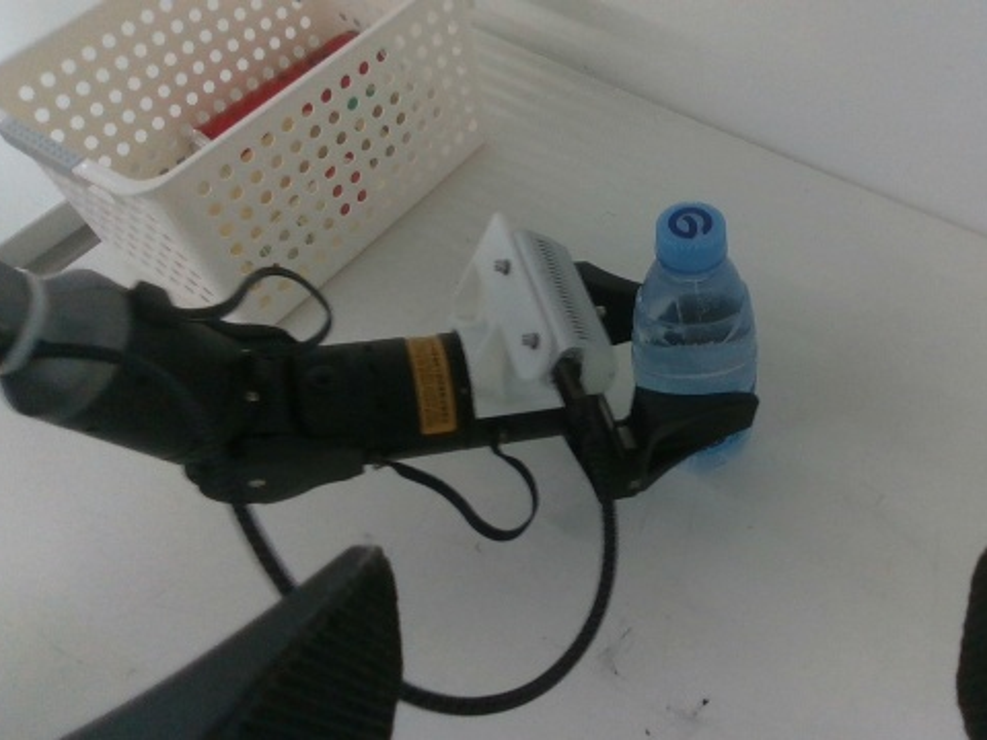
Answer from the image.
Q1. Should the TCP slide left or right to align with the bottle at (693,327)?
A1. right

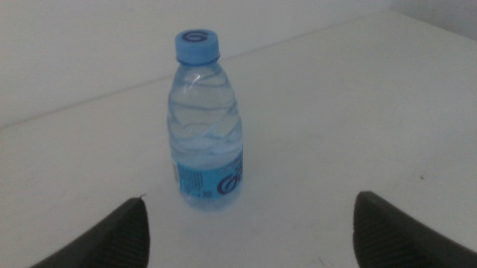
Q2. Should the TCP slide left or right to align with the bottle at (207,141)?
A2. left

